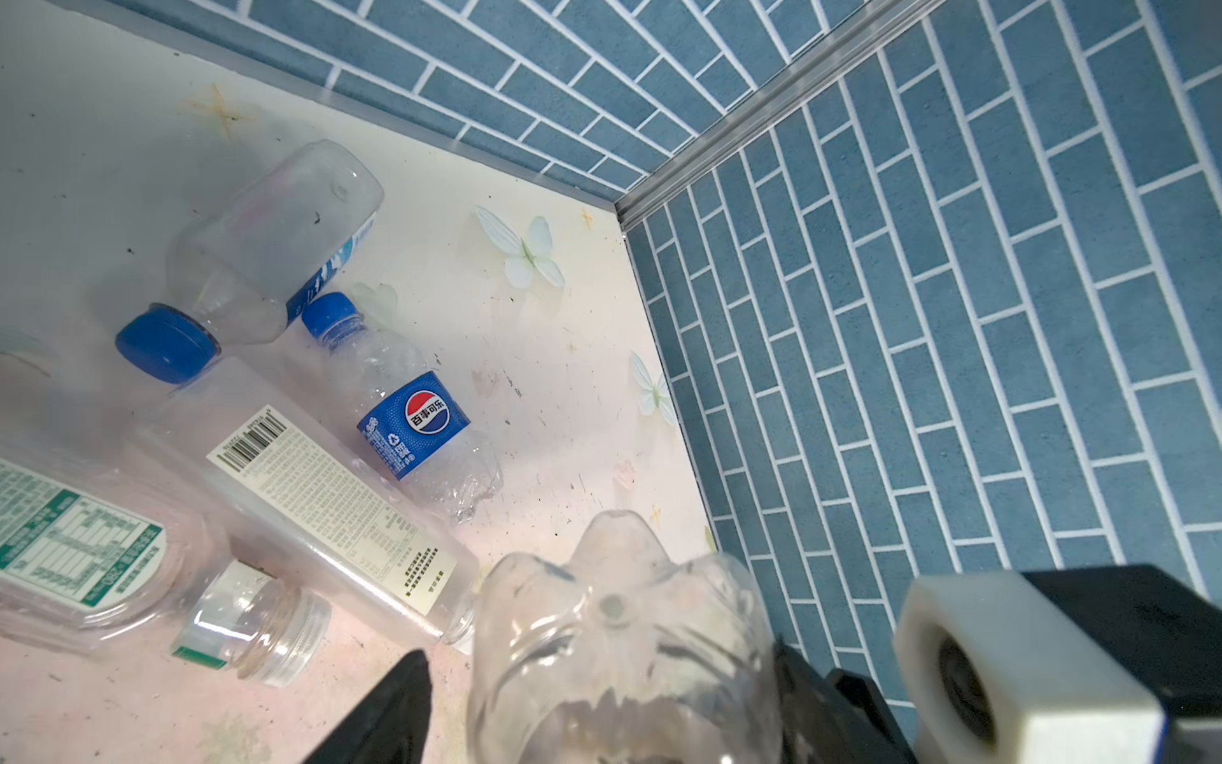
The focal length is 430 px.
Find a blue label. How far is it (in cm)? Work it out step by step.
Position in the image: (417, 417)
Opposite edges: (391, 395), (435, 450)
Span in pixels = √((435 - 391)² + (450 - 395)²) = 70 px
Real span ≈ 4.1 cm
Distance from the camera = focal length × real span / span in pixels = 430 × 4.1 / 70 = 25.2 cm
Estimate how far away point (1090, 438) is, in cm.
41.6
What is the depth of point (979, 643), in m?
0.079
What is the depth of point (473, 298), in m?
0.398
